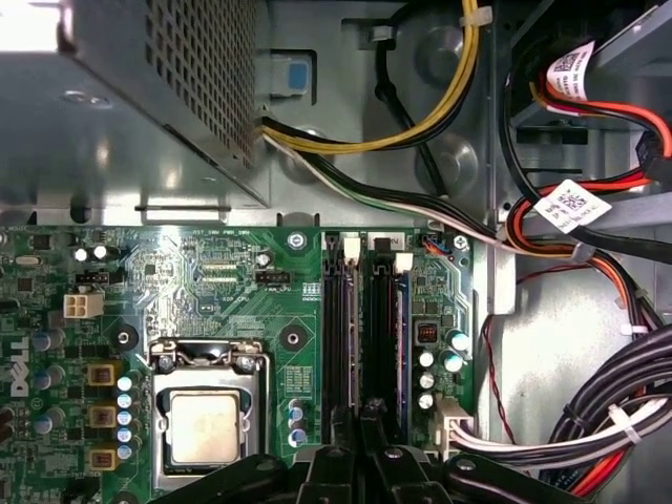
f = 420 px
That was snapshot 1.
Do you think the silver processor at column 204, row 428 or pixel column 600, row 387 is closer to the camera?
Pixel column 600, row 387

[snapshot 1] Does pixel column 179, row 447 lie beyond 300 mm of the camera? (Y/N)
N

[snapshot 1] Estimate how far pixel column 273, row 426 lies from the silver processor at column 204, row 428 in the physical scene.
30 mm

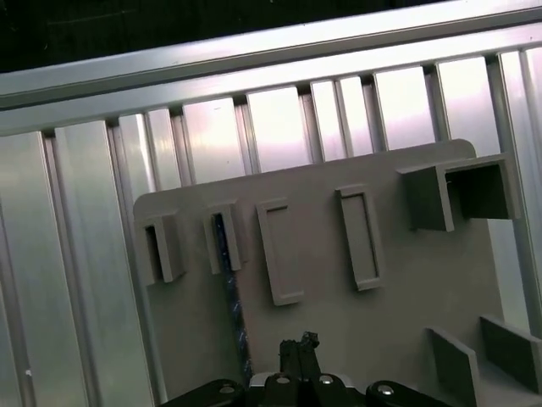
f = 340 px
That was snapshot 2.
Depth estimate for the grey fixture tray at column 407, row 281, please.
200 mm

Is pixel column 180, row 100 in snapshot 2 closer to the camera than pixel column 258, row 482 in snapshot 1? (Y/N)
N

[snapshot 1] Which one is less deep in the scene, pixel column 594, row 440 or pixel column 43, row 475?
Pixel column 594, row 440

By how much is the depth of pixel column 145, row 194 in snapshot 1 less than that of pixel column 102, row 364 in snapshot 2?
48 mm

